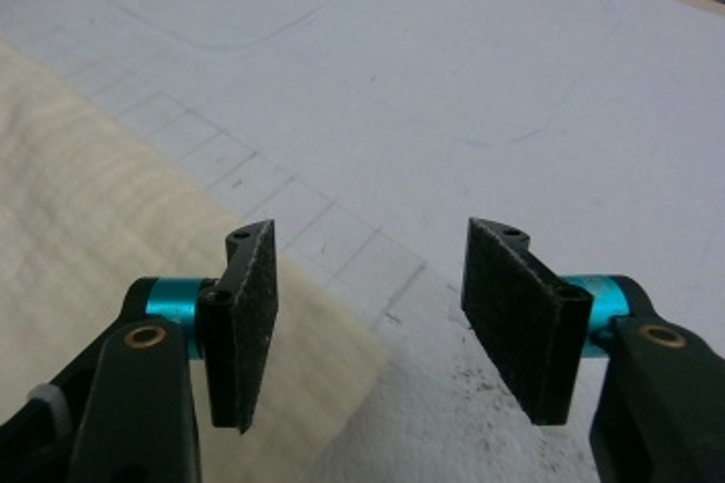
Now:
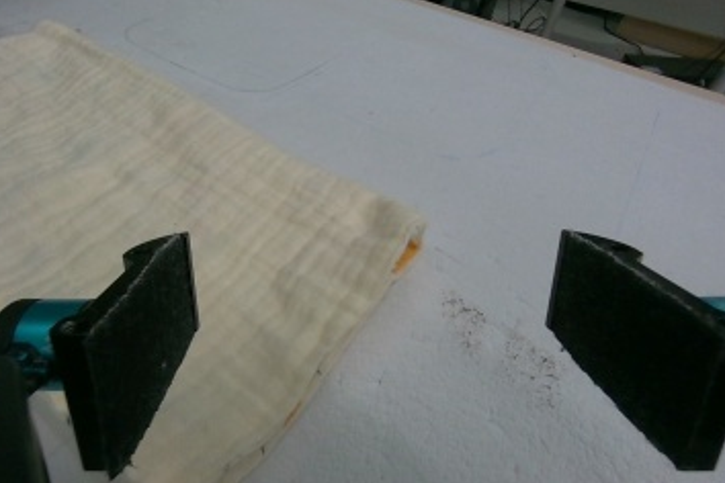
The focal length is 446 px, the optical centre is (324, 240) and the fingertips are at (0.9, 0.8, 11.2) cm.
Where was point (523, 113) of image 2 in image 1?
[577, 76]
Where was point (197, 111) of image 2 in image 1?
[142, 81]
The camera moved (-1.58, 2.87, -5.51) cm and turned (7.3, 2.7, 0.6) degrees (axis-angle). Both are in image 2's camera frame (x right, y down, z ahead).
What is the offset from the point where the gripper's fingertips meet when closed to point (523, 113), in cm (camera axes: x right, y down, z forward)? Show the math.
Same point in image 1: (577, 76)
Lens distortion: small
With the camera's turn undone = (577, 76) rotated by (-7.3, -2.7, -0.6) degrees = (540, 139)
Disparity in y = 139 - 113 = 26 px
Pixels from centre = 139 - 240 = -101 px
Depth = (focal length * move down - pixels from centre * move ahead) / disparity = (446 * 2.87 - (-101) * (-5.51)) / 26 = (1280.02 - 556.51) / 26 = 723.51 / 26 = 27.8 cm
Right of the camera = (x - centre x) * depth / focal length = (523 - 324) * 27.8 / 446 = 12.4 cm
Down from the camera = (y - centre y) * depth / focal length = (113 - 240) * 27.8 / 446 = -7.9 cm
From the fingertips = (right, down, depth) - fingertips = (12.4, -7.9, 27.8) - (0.9, 0.8, 11.2) = (11.5, -8.7, 16.6) cm
Between the fingers? no
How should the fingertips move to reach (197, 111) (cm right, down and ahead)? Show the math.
Same point in image 1: (142, 81)
Lens distortion: small
With the camera's turn undone = (142, 81) rotated by (-7.3, -2.7, -0.6) degrees = (123, 142)
Disparity in x = 123 - 197 = -74 px
Pixels from centre = 123 - 324 = -201 px
Depth = (focal length * move right - pixels from centre * move ahead) / disparity = (446 * (-1.58) - (-201) * (-5.51)) / (-74) = (-704.68 - 1107.51) / (-74) = -1812.19 / (-74) = 24.5 cm
Right of the camera = (x - centre x) * depth / focal length = (197 - 324) * 24.5 / 446 = -7.0 cm
Down from the camera = (y - centre y) * depth / focal length = (111 - 240) * 24.5 / 446 = -7.1 cm
From the fingertips = (right, down, depth) - fingertips = (-7.0, -7.1, 24.5) - (0.9, 0.8, 11.2) = (-7.9, -7.9, 13.3) cm
Between the fingers? no
